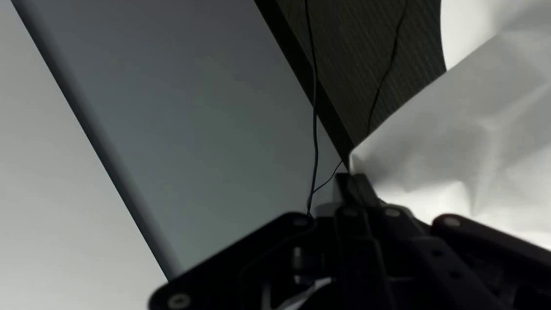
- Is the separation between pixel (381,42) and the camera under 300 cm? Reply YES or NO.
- YES
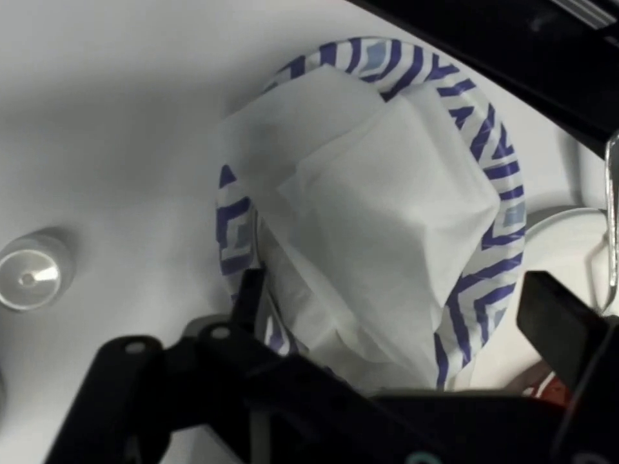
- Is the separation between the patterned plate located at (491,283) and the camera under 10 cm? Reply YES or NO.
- NO
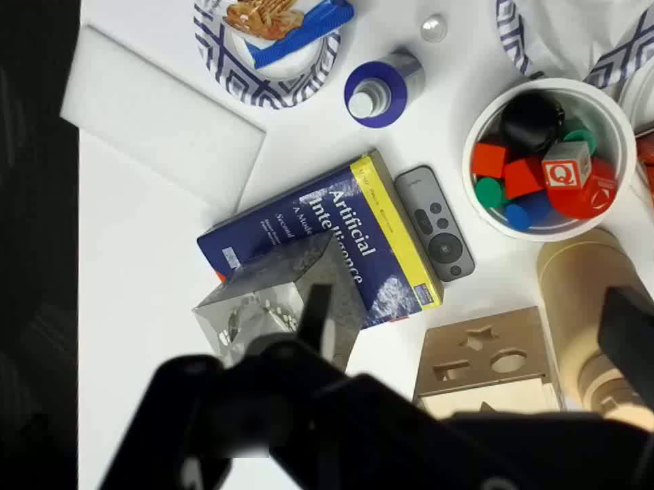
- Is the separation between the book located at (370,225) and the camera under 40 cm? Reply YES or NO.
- NO
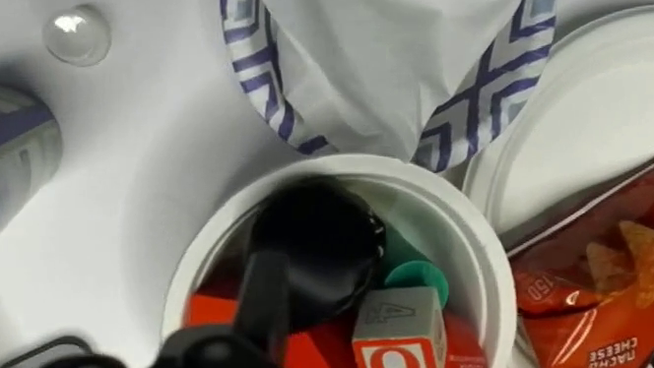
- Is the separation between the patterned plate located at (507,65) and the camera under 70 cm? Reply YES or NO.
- YES
